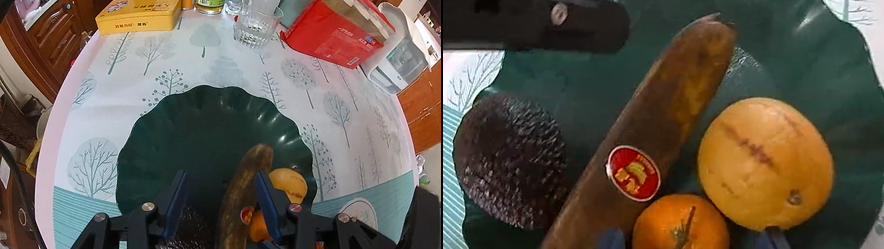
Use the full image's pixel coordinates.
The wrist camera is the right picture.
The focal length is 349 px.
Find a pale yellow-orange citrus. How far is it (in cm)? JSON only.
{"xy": [763, 160], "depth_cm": 11.7}
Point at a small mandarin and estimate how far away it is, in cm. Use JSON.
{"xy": [681, 241], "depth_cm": 12.6}
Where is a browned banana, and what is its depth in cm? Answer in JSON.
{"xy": [644, 151], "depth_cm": 14.3}
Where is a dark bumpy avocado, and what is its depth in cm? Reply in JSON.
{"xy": [513, 167], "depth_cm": 13.9}
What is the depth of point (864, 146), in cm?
14.6
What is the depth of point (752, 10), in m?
0.203
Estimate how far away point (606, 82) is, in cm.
20.9
